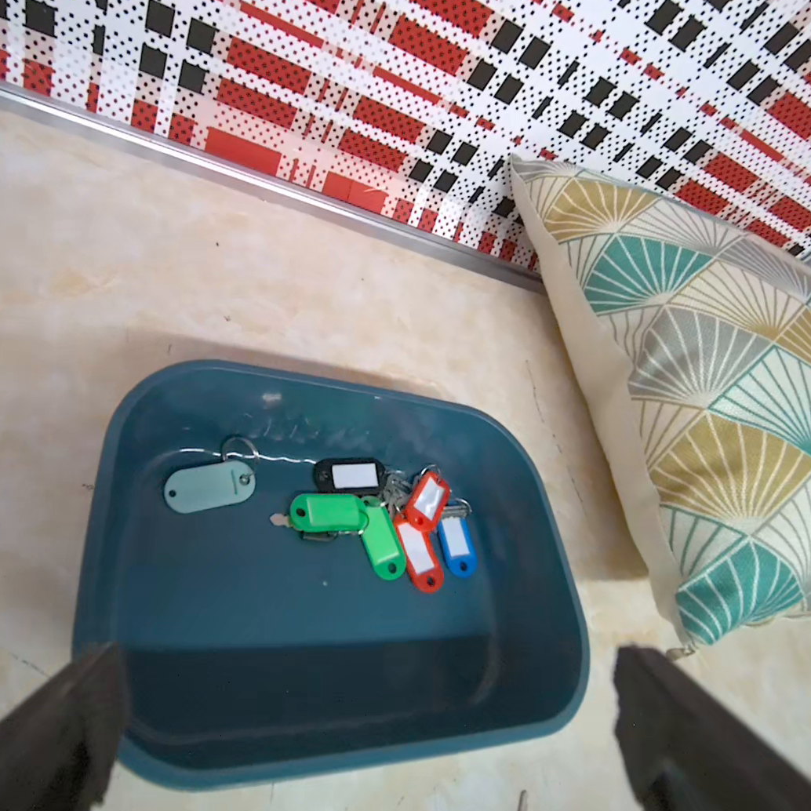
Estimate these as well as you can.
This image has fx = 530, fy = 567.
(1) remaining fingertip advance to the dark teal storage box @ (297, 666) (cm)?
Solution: 11.5cm in the pointing direction.
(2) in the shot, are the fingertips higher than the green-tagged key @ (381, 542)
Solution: No.
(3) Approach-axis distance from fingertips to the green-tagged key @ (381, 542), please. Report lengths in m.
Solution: 0.184m or so.
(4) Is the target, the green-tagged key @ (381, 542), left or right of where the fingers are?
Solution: The answer is right.
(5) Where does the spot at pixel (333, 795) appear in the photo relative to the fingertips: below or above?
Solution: In the photo, the spot at pixel (333, 795) is below the fingertips.
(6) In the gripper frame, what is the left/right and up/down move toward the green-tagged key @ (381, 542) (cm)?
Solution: To line the gripper up with the green-tagged key @ (381, 542) in its own frame, it should move 1.0cm to the right and 14.2cm down.
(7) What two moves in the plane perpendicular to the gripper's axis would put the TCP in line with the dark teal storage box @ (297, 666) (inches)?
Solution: The gripper should go 1.4in to the left and 6.1in down.
